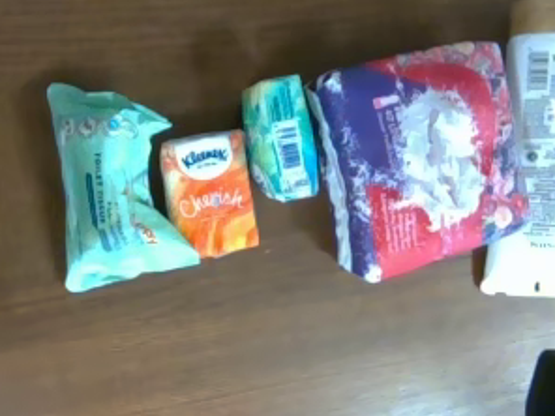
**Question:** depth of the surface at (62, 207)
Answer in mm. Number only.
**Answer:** 383

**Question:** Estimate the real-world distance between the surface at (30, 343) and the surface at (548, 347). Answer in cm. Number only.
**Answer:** 38.2

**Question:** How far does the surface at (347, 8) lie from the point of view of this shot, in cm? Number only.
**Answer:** 42.4

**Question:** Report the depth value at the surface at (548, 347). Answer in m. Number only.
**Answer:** 0.490

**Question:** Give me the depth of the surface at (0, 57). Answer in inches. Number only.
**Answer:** 14.4

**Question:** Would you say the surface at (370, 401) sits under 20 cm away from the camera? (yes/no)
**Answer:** no

